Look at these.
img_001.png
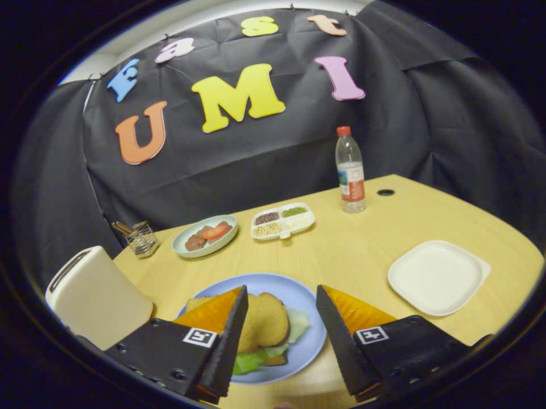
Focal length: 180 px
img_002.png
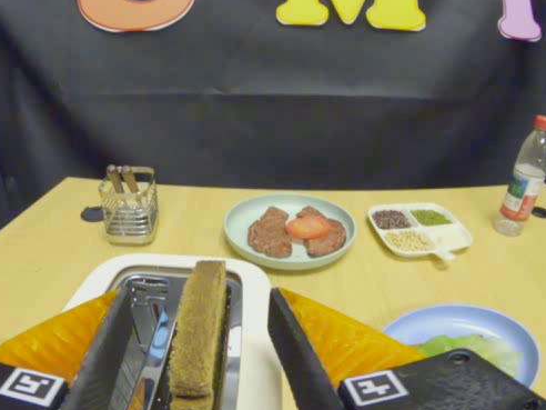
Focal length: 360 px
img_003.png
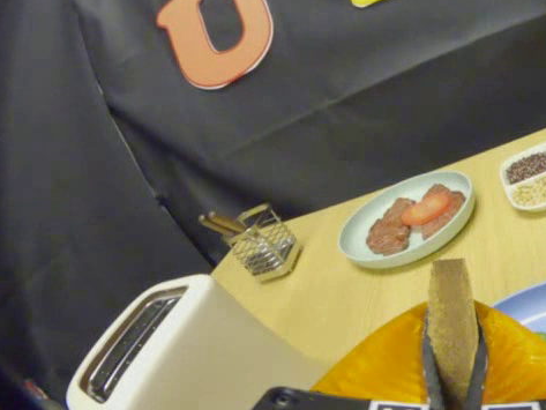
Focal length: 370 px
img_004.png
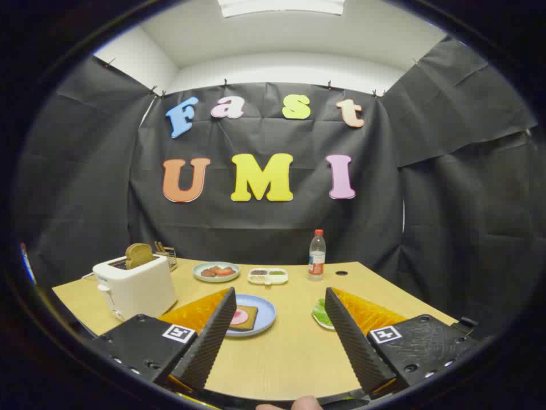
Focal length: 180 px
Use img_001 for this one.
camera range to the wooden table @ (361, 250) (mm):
286
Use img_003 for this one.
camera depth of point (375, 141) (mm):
754
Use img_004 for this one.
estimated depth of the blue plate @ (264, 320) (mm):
357
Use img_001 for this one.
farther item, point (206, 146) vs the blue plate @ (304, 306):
point (206, 146)
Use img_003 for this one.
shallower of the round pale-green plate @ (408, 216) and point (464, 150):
round pale-green plate @ (408, 216)
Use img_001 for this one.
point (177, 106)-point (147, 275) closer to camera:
point (147, 275)
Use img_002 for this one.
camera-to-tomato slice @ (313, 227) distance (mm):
552
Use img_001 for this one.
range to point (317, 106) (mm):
643
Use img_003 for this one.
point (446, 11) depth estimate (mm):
558
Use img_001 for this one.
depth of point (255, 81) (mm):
608
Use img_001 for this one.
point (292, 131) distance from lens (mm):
688
